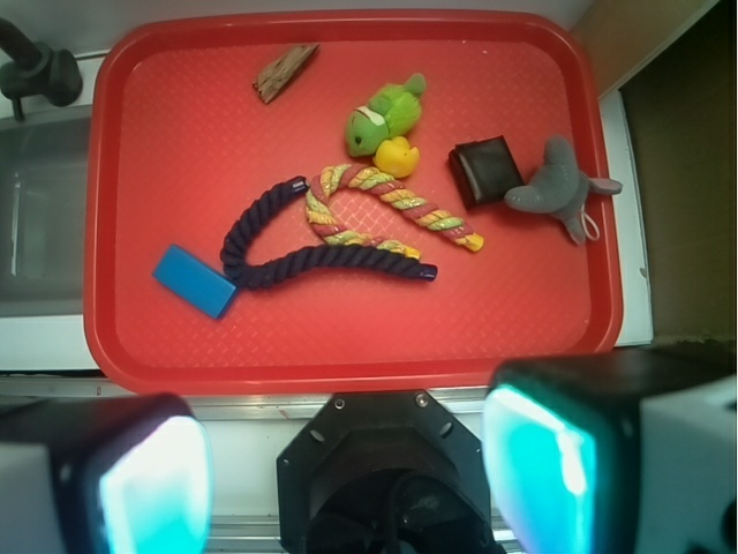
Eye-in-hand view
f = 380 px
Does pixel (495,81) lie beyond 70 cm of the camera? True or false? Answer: False.
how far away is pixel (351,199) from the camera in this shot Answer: 29.5 cm.
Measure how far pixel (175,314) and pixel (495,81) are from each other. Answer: 31.8 cm.
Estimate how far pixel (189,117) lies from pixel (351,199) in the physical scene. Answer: 14.6 cm.
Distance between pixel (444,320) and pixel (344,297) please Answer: 7.9 cm.
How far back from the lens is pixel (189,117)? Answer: 29.8 cm.
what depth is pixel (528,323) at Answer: 29.3 cm.
